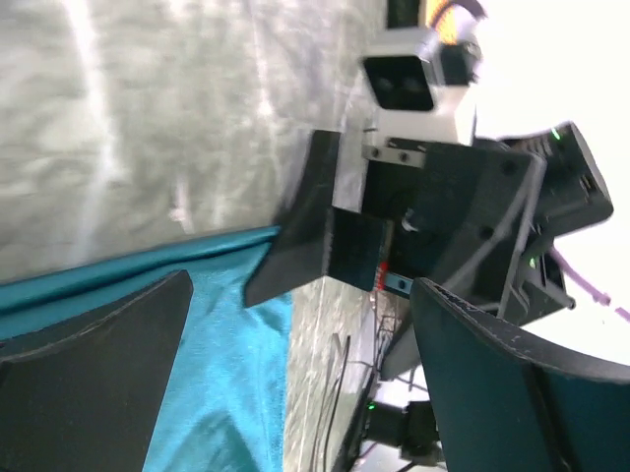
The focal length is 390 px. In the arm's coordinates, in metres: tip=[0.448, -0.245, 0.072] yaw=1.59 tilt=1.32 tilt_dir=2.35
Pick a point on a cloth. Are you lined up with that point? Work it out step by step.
Cloth: pixel (221, 413)
Spot straight below the gripper: (186, 271)
Gap right in the picture ≈ 0.029 m
Gap up in the picture ≈ -0.087 m
Picture right, in the arm's axes = (cos(yaw), sin(yaw)) = (cos(1.59), sin(1.59)) = (-0.019, 1.000)
Picture up, in the arm's axes = (-sin(yaw), cos(yaw)) = (-1.000, -0.019)
Move = gap right × picture right + gap up × picture up = 0.029 × (-0.019, 1.000) + (-0.087) × (-1.000, -0.019) = (0.086, 0.031) m
Target = tip + move = (0.448, -0.245) + (0.086, 0.031) = (0.534, -0.214) m
Distance to move = √(0.086² + 0.031²) = 0.091 m
Lined up (within 0.02 m)? 0.091 ≥ 0.02, so no
